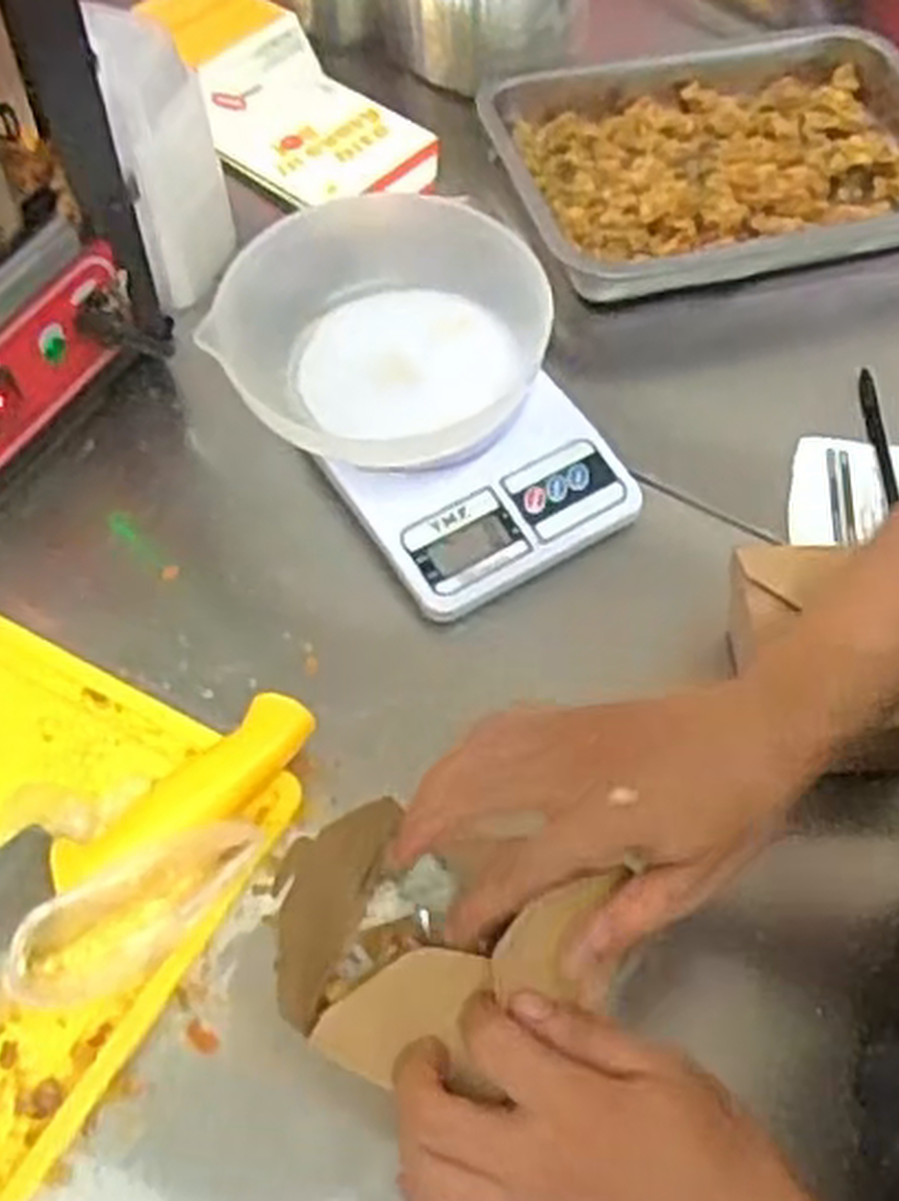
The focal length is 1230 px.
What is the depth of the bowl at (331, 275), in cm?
67.2
